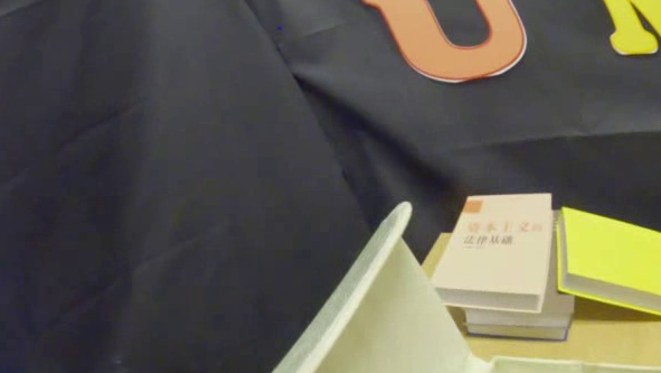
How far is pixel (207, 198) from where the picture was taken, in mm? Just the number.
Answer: 772
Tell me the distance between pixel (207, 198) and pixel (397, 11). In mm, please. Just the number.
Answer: 668
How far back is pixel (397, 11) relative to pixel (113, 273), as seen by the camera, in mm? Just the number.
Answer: 106
